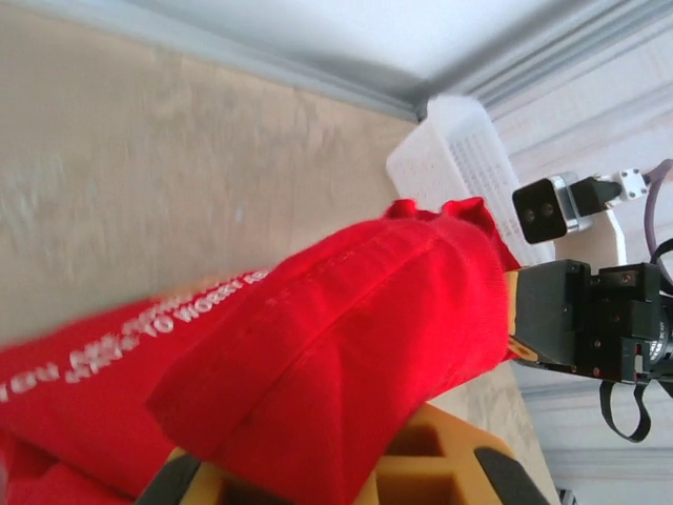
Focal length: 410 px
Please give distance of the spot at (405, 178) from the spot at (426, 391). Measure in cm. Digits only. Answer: 50.3
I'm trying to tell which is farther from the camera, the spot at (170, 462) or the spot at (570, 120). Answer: spot at (570, 120)
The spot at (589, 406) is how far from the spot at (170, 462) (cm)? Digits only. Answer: 81.8
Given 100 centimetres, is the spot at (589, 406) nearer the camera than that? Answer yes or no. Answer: yes
